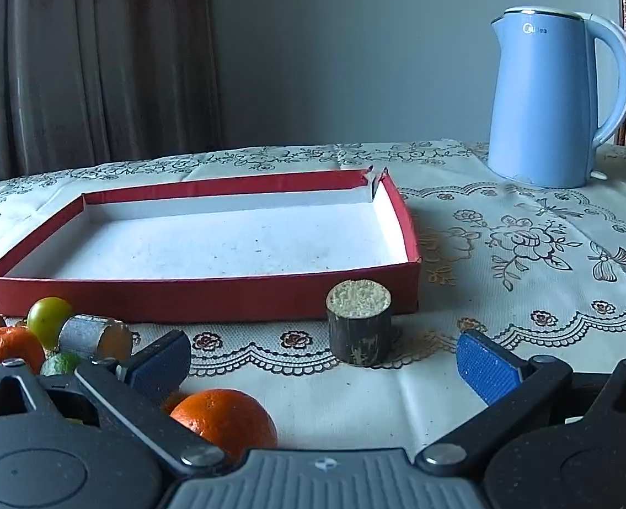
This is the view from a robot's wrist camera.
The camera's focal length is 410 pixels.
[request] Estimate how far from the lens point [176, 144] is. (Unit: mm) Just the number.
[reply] 1241
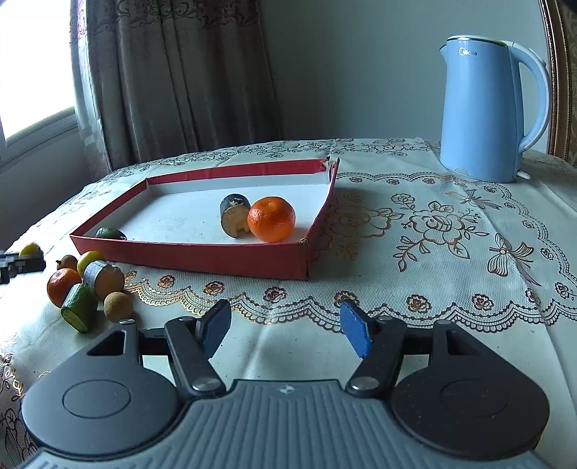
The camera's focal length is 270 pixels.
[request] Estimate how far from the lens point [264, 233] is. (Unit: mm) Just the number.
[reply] 240
